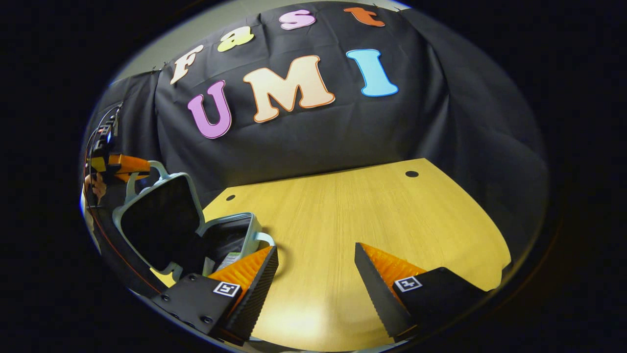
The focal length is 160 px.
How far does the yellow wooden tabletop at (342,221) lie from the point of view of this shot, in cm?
44.1
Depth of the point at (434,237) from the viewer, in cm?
27.2
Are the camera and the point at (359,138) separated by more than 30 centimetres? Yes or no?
Yes.
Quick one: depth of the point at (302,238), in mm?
414
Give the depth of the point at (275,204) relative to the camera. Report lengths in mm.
608
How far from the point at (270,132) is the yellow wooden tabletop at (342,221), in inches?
20.7
